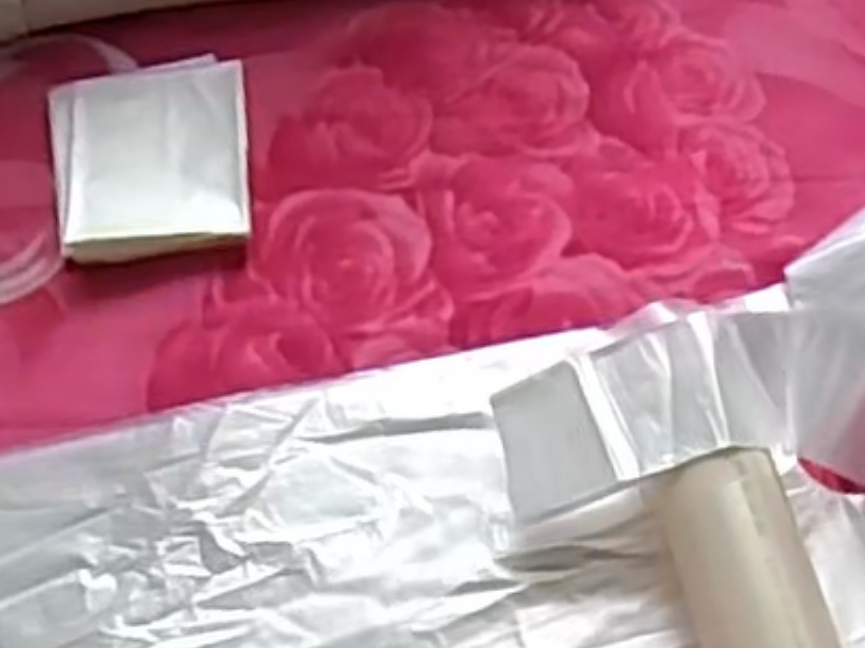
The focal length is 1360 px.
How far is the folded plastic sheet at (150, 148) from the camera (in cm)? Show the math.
Opposite edges: (149, 66), (149, 257)
Real size ≈ 7.1 cm
Apparent size = 257 − 66 = 191 px
Distance = focal length × real size ÷ apparent size = 1360 × 7.1 ÷ 191 = 50.6 cm
